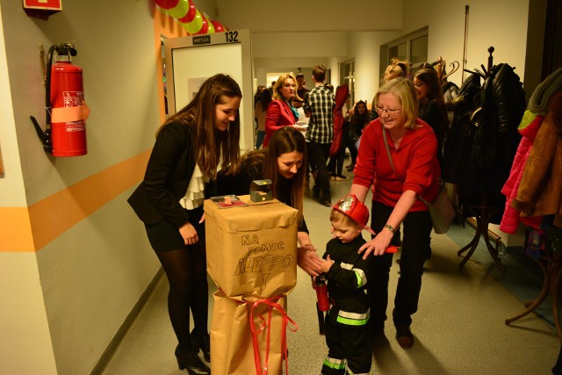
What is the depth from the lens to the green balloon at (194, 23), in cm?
358.0
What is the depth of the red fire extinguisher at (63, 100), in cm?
155.2
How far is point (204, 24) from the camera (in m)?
3.89
